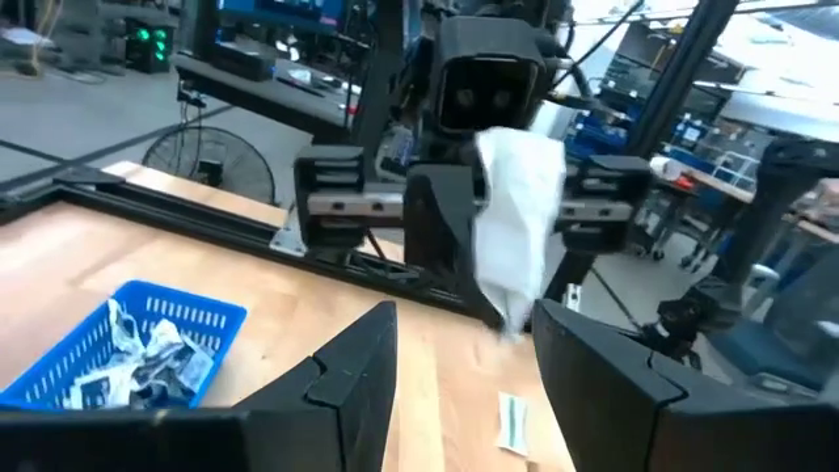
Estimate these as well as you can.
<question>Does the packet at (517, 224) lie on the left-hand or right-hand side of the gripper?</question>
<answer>right</answer>
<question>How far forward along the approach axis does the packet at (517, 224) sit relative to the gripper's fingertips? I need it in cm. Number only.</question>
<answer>3.7</answer>
